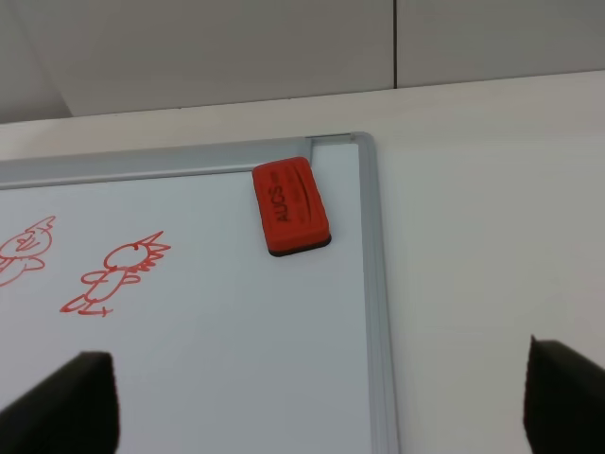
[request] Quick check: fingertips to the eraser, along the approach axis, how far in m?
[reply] 0.386 m
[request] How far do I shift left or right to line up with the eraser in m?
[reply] 0.003 m left
